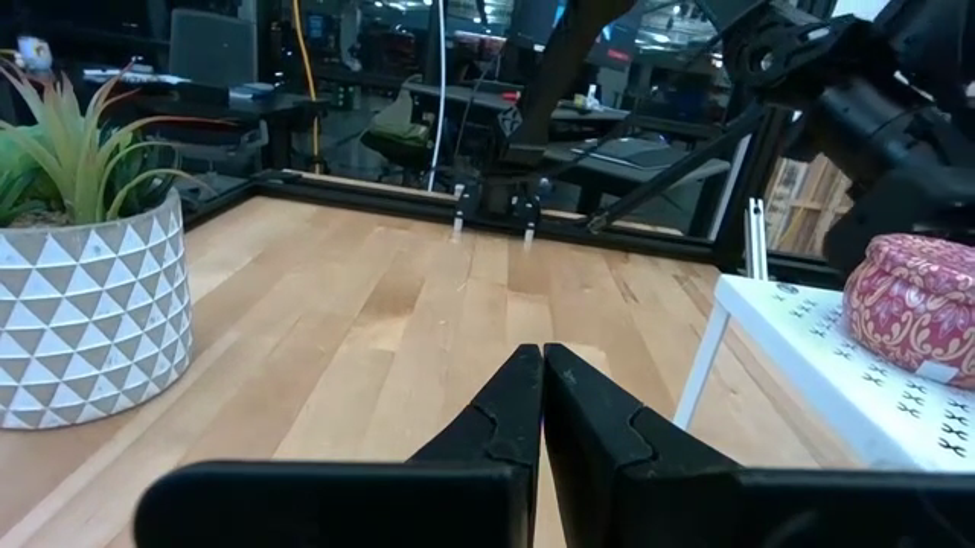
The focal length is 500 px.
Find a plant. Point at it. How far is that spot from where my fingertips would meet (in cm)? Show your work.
Where the fingertips would meet: pixel (537, 365), depth ≈ 11.0 cm
Plant: pixel (76, 151), depth ≈ 26.7 cm
Forward = object depth - fingertip depth = 26.7 - 11.0 = 15.7 cm
Right of the fingertips ≈ -23.7 cm
Down from the fingertips ≈ -8.9 cm
Straight-line distance = √(forward² + right² + down²) = √(15.7² + (-23.7)² + (-8.9)²) = 29.8 cm
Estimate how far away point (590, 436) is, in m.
0.069
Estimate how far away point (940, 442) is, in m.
0.146
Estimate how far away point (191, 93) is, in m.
1.882
